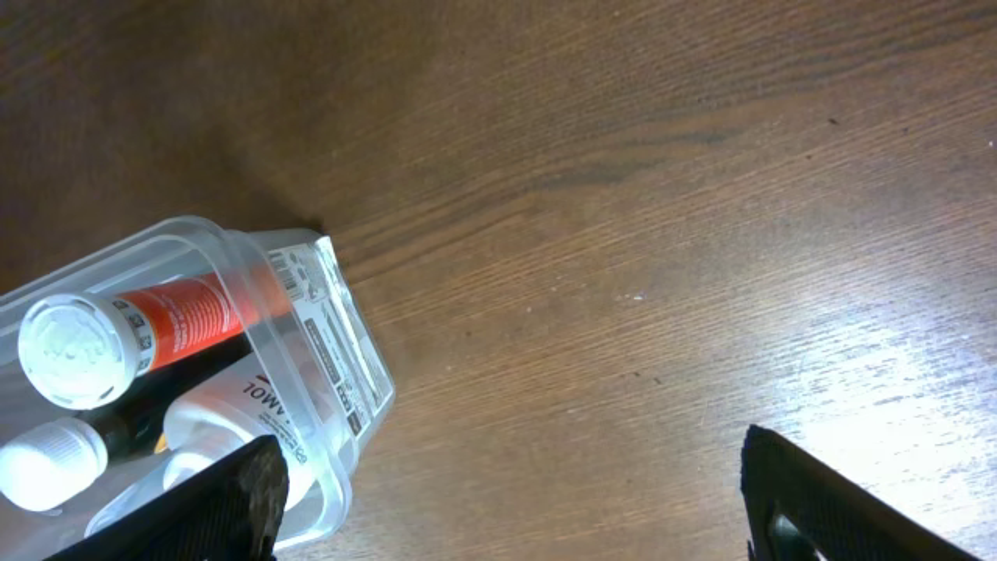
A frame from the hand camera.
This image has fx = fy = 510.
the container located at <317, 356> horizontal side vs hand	left
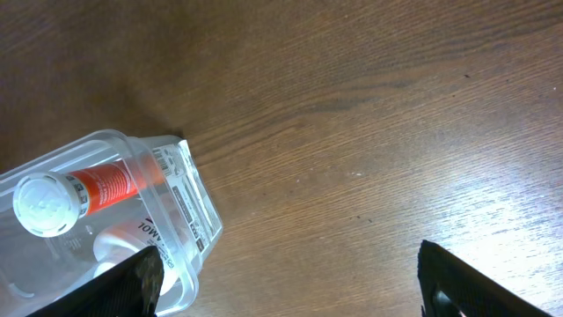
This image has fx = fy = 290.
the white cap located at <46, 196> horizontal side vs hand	left
